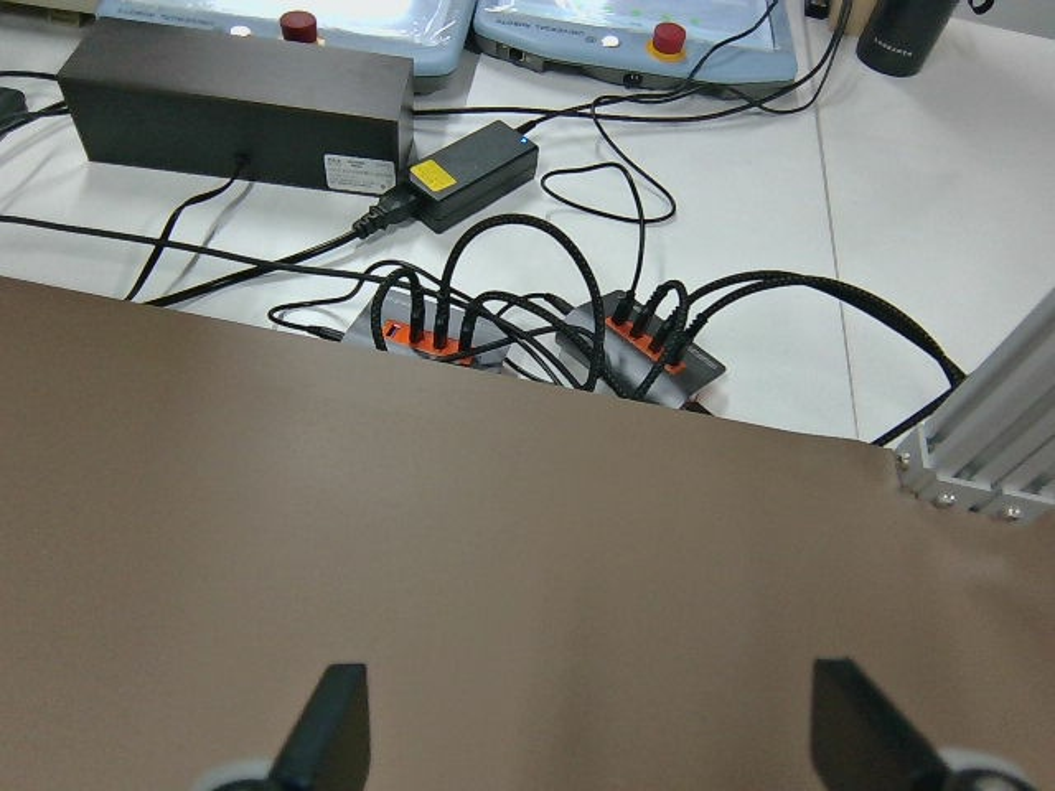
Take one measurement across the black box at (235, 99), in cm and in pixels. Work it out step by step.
Real size ≈ 9.4 cm
Edge pixels: (226, 175), (243, 38)
Size in pixels = √((243 - 226)² + (175 - 38)²) = 138 px
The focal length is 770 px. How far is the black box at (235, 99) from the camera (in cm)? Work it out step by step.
Depth = focal length × real size / size in pixels = 770 × 9.4 / 138 = 52.4 cm
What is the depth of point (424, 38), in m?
0.613
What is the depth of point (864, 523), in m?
0.371
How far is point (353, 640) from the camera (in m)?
0.303
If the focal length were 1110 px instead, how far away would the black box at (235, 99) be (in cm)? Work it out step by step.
Depth = focal length × real size / size in pixels = 1110 × 9.4 / 138 = 75.6 cm
